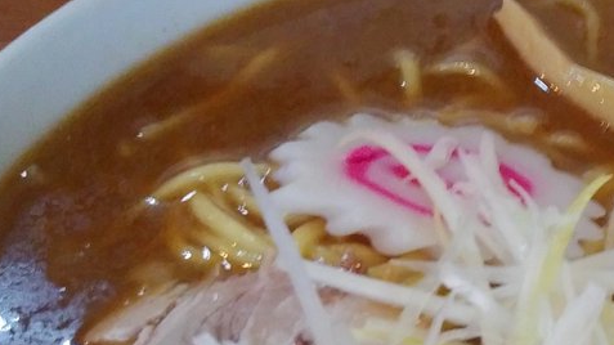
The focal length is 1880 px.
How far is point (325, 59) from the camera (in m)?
0.387
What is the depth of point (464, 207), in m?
0.337
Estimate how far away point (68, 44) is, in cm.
36.4
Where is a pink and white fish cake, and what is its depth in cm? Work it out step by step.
Location: (404, 177)
Opposite edges: (274, 177), (578, 180)
Span in pixels = sqrt((578 - 274)**2 + (180 - 177)**2) = 304 px
Actual span ~ 5.7 cm
Distance from the camera = focal length * actual span / span in pixels = 1880 * 5.7 / 304 = 35.2 cm
